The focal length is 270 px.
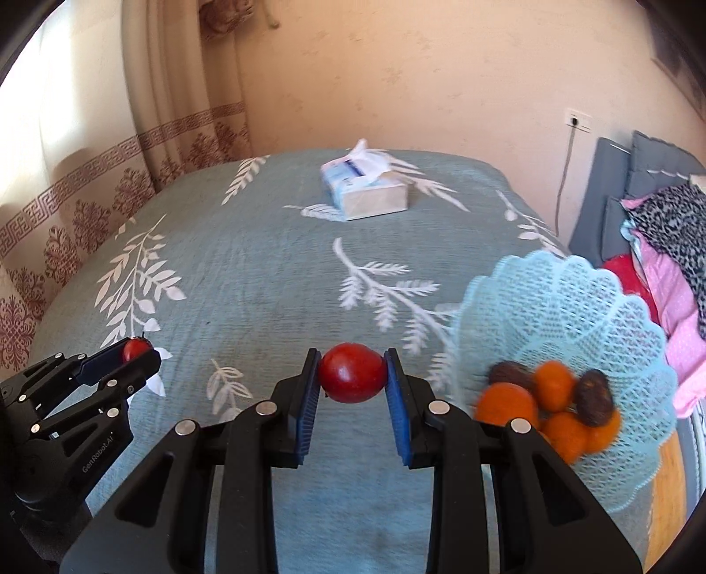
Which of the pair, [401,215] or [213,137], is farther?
[213,137]

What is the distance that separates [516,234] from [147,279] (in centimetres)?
50.5

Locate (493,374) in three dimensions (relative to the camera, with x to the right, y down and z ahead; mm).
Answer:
(97, 56, 158)

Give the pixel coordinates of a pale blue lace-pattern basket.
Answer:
[574, 300]

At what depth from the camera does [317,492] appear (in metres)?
0.135

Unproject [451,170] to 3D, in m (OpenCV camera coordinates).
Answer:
(0.189, -0.223, 0.448)

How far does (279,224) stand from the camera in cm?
35.4

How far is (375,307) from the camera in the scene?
0.245 meters

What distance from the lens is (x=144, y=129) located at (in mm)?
438

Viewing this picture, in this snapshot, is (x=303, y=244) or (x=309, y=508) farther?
(x=303, y=244)

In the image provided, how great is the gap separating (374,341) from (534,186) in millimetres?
1309

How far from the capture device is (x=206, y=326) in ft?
0.784

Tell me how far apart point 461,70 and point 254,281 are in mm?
1118

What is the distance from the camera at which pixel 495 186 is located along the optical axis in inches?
16.32

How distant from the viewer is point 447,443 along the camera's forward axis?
0.194 feet

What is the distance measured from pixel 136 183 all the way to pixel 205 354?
559mm

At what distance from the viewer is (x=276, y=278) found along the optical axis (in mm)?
281

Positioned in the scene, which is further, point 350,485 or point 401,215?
point 401,215
